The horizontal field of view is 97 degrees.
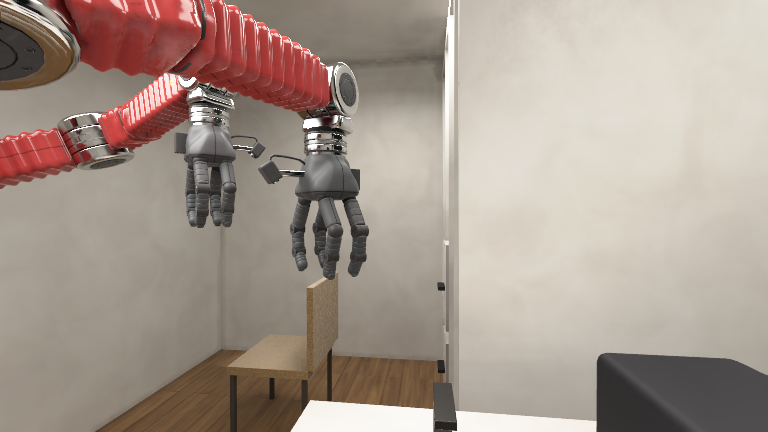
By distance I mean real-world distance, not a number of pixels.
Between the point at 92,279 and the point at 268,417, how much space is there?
1426mm

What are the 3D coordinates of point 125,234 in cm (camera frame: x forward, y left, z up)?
(234.7, 179.0, -12.8)

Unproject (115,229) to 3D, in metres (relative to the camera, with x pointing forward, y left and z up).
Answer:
(2.272, 1.799, -0.090)

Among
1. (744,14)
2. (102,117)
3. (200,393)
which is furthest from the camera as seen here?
(200,393)

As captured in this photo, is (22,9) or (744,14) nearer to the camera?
(22,9)

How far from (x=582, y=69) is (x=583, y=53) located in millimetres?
61

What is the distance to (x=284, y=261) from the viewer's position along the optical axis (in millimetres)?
3334

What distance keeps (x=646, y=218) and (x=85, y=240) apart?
2922 millimetres

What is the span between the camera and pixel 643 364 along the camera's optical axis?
673 mm

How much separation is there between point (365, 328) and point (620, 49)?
110.37 inches

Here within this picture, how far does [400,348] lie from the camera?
3.191m

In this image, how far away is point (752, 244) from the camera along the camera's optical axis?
48.06 inches

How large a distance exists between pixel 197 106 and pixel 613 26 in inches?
58.18

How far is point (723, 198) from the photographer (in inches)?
48.50

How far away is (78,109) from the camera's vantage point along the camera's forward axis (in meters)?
2.031

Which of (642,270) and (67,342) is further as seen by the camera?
(67,342)

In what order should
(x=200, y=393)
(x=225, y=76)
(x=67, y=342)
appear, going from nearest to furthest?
(x=225, y=76), (x=67, y=342), (x=200, y=393)

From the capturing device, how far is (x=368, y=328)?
3229 mm

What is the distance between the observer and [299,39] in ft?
9.124

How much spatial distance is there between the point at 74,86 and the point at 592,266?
9.474 feet

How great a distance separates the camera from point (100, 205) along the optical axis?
2.168 metres

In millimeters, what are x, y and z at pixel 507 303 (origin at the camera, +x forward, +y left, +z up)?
(1332, -485, -344)

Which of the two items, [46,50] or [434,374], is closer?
[46,50]
